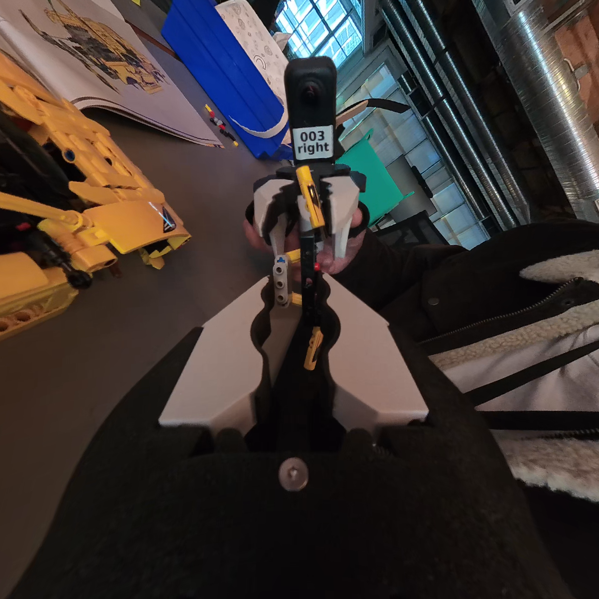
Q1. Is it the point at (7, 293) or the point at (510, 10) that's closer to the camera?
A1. point at (7, 293)

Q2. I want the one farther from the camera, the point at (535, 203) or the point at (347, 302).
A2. point at (535, 203)

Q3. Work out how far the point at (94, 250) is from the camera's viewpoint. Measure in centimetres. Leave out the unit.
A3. 10.9

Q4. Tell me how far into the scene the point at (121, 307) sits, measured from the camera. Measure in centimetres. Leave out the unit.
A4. 15.0

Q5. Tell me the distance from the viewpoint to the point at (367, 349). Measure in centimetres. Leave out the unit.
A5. 8.4

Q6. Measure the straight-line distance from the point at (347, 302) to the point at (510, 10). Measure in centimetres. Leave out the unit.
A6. 385.8

